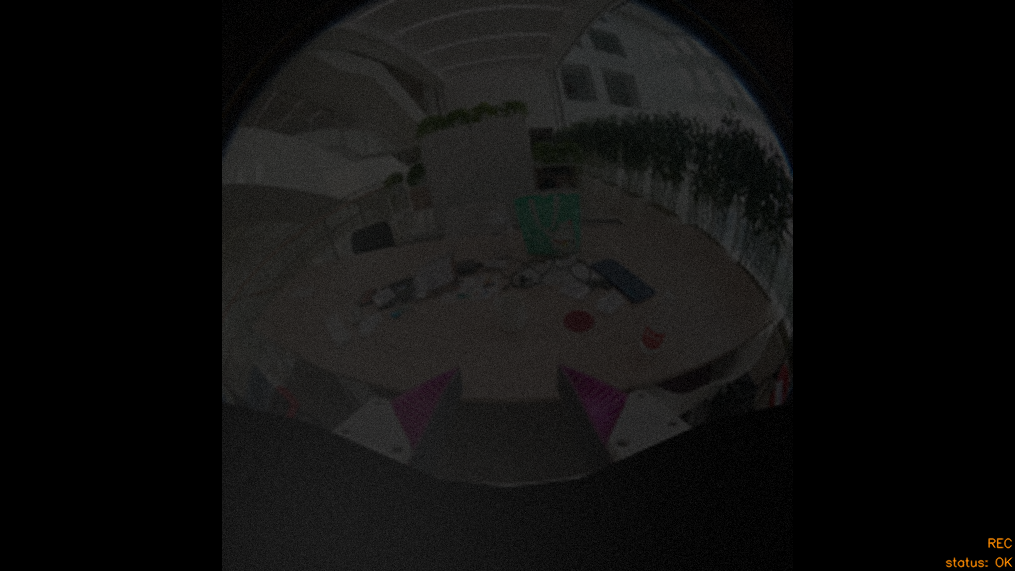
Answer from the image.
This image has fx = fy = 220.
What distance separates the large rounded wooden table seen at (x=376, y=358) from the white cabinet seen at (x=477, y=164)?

284.7cm

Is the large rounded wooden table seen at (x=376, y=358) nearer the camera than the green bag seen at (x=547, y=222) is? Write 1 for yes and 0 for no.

1

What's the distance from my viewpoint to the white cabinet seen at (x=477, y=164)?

271.8cm

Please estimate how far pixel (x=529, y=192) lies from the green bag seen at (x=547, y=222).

232.2cm

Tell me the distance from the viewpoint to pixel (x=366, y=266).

115.9cm

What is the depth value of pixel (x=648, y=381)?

40.6cm

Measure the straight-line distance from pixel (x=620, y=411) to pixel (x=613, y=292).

64.4cm

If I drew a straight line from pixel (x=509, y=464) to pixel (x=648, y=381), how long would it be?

106.8cm

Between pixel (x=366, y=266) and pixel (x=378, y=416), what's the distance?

137.0cm

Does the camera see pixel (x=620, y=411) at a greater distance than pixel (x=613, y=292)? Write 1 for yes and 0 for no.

0

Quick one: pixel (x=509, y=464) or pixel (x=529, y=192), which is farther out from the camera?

pixel (x=529, y=192)

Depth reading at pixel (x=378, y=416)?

7.3cm

